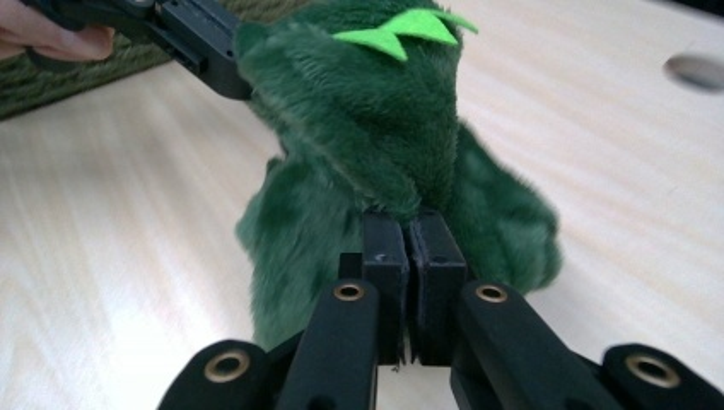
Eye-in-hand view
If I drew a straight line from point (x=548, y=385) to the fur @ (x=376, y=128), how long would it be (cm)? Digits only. 6.7
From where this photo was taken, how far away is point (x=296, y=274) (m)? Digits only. 0.122
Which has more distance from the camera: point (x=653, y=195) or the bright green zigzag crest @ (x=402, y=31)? point (x=653, y=195)
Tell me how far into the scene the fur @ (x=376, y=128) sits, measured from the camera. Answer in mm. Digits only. 95
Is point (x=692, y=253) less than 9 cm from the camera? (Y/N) N
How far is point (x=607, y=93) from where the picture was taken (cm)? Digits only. 26.6
